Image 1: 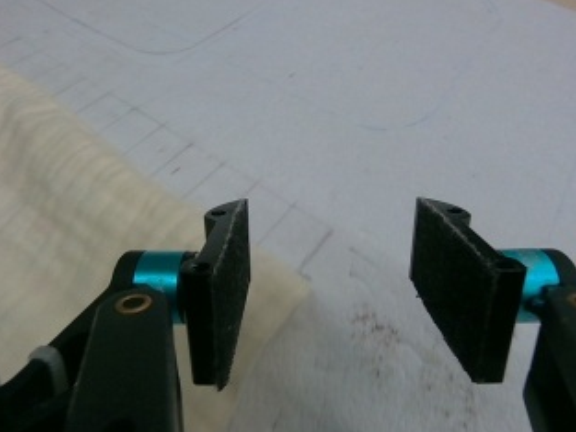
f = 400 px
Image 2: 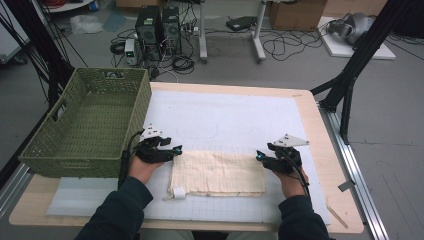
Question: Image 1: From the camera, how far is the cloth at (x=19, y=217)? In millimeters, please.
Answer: about 159mm

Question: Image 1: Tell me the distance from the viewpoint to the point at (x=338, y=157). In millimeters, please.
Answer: about 186mm

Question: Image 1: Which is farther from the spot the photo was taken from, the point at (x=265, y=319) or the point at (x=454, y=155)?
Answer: the point at (x=454, y=155)

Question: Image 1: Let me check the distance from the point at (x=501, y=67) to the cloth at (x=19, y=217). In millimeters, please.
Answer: about 261mm

